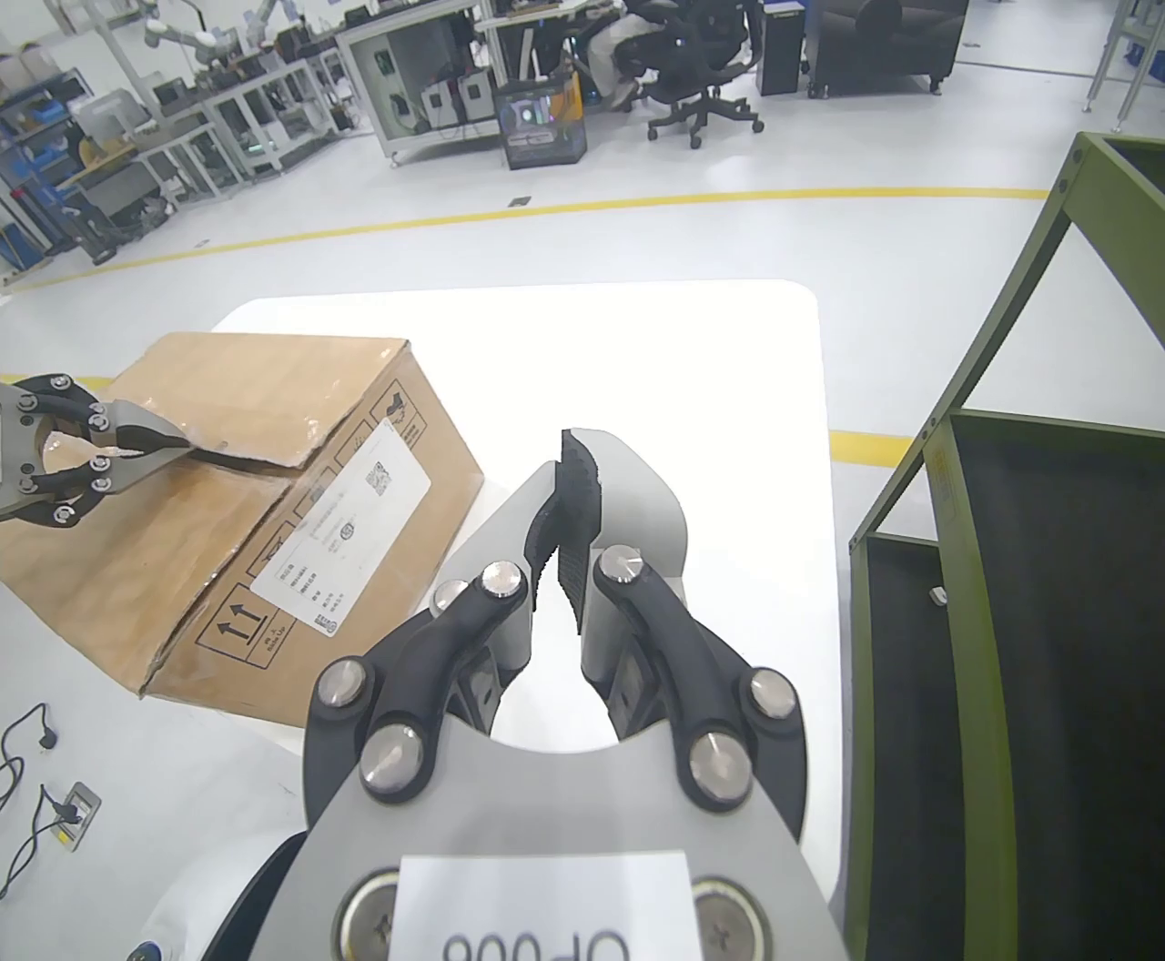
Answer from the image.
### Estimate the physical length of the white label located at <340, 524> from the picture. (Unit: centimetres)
12.9 cm.

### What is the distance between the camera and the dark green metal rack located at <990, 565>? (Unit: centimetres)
43.3 cm.

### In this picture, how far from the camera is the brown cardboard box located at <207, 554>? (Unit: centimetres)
22.2 cm.

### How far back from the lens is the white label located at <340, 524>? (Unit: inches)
11.0 in.

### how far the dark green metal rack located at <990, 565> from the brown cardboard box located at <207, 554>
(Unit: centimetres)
68.1 cm.

